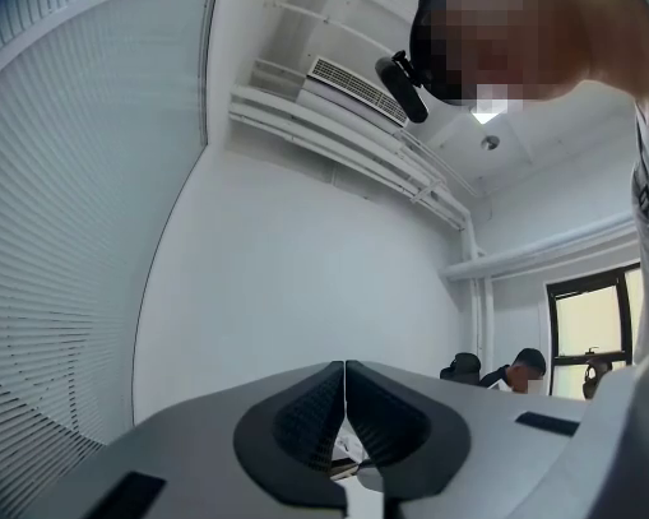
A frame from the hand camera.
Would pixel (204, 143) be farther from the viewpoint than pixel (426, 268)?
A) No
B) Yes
A) No

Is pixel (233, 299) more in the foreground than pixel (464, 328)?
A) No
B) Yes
B) Yes

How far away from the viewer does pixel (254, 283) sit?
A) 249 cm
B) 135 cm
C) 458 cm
B) 135 cm

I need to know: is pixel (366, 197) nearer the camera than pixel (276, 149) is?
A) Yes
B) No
B) No

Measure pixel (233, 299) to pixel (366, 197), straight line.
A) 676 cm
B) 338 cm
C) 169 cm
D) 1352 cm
C) 169 cm

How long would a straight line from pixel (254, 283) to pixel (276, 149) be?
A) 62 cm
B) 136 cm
B) 136 cm

